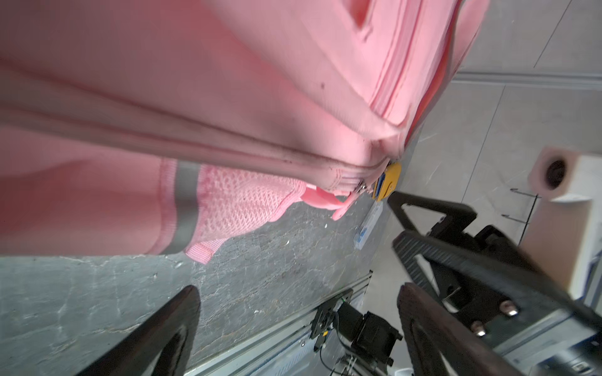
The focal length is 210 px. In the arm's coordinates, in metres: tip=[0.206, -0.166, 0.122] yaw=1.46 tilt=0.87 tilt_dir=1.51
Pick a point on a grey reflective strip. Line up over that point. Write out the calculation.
Grey reflective strip: at (187, 173)
Going straight down, the gripper lands at: (184, 209)
Offset right in the image ~ -0.018 m
Offset up in the image ~ 0.052 m
Image right, in the arm's axes = (cos(yaw), sin(yaw)) = (cos(1.46), sin(1.46)) = (0.111, 0.994)
Image up, in the arm's axes = (-sin(yaw), cos(yaw)) = (-0.994, 0.111)
Move = offset right * image right + offset up * image up = -0.018 * (0.111, 0.994) + 0.052 * (-0.994, 0.111) = (-0.054, -0.012) m
Target = tip + move = (0.206, -0.166) + (-0.054, -0.012) = (0.152, -0.178) m
Distance to move = sqrt((-0.054)**2 + (-0.012)**2) = 0.055 m
Lined up already (within 0.02 m)? 0.055 >= 0.02, so no
